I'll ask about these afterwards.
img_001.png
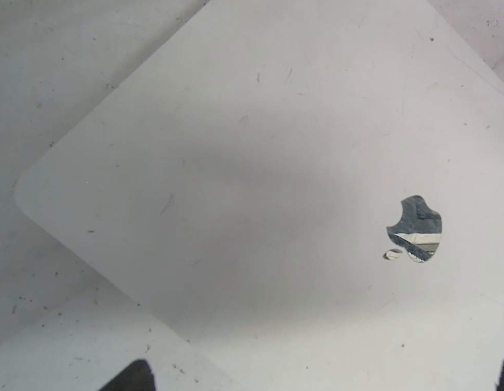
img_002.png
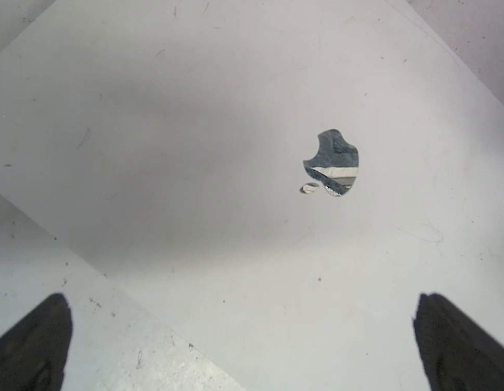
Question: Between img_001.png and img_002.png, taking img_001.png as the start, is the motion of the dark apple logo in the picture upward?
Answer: yes

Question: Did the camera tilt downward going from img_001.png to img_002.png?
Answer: yes

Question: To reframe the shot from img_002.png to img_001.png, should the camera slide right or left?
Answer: left

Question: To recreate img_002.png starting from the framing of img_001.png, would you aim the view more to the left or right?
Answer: right

